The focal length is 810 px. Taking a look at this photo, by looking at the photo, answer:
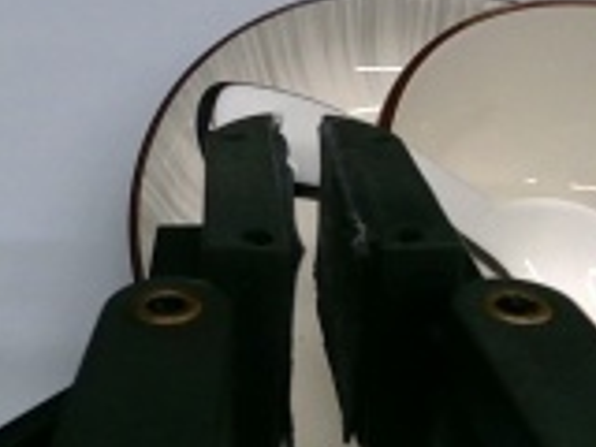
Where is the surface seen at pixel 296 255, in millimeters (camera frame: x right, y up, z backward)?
(0, -3, -86)

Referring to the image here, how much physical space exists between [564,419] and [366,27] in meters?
0.185

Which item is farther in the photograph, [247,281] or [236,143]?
[236,143]

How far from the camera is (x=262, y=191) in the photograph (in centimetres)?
9.5

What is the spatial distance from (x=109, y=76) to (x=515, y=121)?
124 millimetres

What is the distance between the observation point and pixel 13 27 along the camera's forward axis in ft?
0.806

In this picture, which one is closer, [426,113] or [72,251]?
[426,113]

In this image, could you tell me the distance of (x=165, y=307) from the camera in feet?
0.252

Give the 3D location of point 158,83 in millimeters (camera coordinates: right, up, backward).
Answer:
(-43, 43, -243)

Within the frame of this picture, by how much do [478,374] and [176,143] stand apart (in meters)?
0.133

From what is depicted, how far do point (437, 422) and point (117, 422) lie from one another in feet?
0.123

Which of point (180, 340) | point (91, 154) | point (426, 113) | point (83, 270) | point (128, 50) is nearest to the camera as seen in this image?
point (180, 340)

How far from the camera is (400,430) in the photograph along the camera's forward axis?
8.9cm

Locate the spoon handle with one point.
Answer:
(240, 98)

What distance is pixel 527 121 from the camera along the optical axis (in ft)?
0.581

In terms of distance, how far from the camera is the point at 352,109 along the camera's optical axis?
0.765ft

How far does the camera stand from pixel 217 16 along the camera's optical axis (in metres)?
0.266

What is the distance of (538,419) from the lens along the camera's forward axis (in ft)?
0.207
